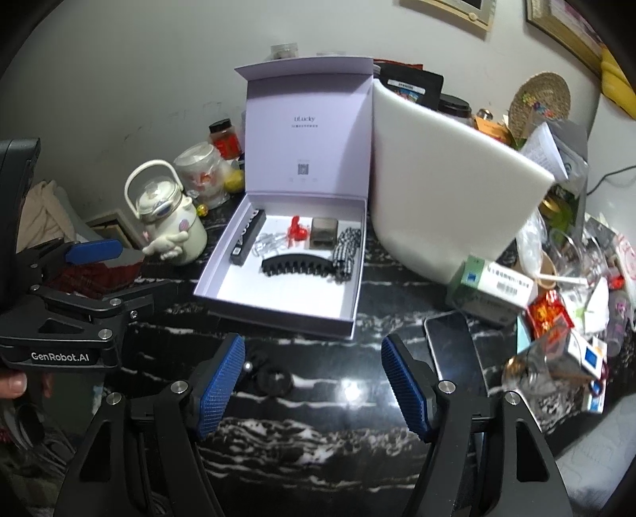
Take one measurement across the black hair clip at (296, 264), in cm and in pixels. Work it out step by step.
True span ≈ 11.1 cm
Edge pixels: (261, 264), (332, 265)
Span in pixels = √((332 − 261)² + (265 − 264)²) = 71 px
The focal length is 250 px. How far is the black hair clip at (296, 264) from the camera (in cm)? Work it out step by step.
Depth = focal length × true span / span in pixels = 250 × 11.1 / 71 = 39.1 cm
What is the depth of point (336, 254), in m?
0.35
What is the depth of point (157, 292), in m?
0.12
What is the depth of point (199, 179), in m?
0.45
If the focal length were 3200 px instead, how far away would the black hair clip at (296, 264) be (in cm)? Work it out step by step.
Depth = focal length × true span / span in pixels = 3200 × 11.1 / 71 = 500.3 cm
